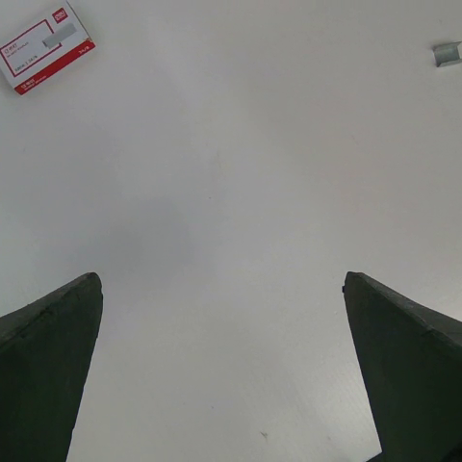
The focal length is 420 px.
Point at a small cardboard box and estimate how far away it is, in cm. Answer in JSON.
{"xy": [50, 42], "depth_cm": 30.3}
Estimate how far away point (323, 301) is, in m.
0.289
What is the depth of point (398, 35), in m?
0.295
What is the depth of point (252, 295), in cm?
29.4
